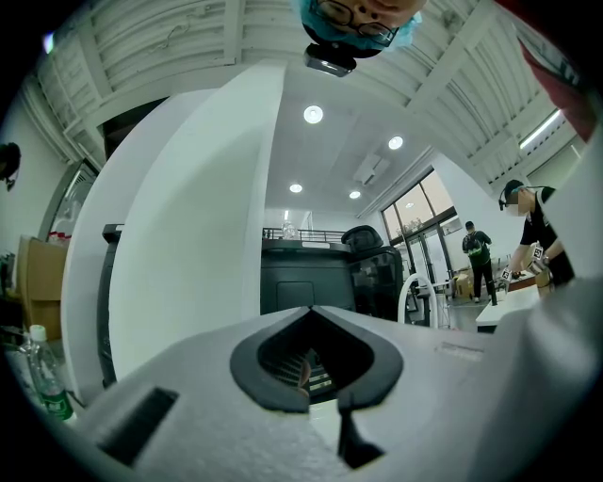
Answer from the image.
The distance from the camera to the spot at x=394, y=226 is 5.7 meters.
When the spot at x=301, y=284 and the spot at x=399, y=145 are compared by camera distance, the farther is the spot at x=399, y=145.
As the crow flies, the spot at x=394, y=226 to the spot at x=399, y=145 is 3.4 meters.
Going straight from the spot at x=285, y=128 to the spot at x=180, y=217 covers 4.9 meters.
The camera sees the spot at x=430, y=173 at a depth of 4.0 meters.
